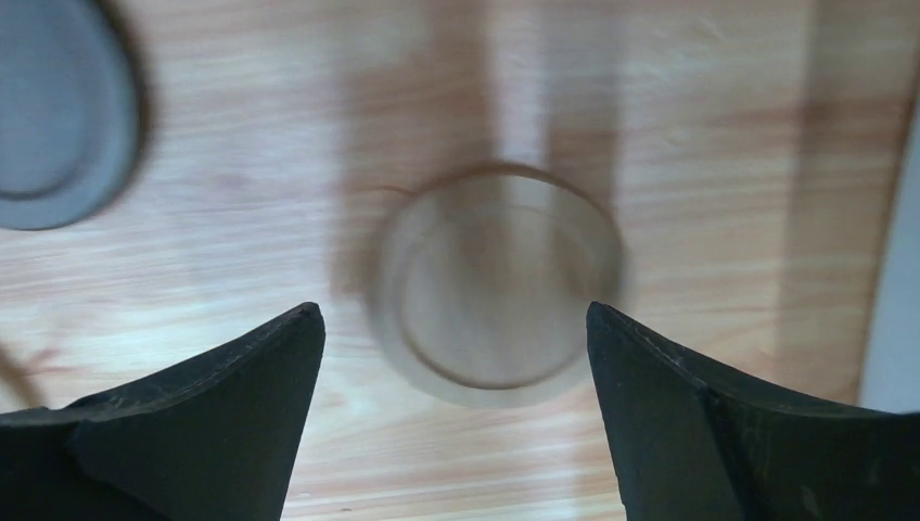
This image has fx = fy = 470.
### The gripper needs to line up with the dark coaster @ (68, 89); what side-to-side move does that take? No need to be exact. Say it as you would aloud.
Left ten centimetres.

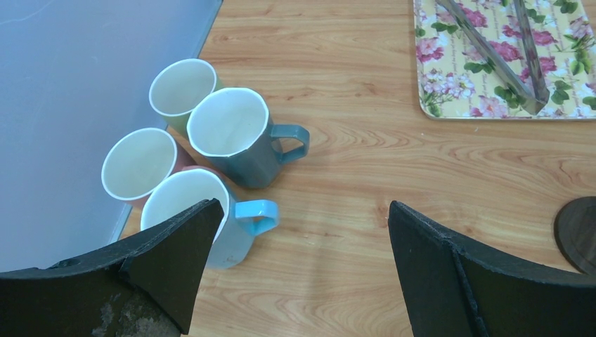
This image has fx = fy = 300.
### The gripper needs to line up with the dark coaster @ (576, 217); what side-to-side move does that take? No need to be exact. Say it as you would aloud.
Right twenty-eight centimetres.

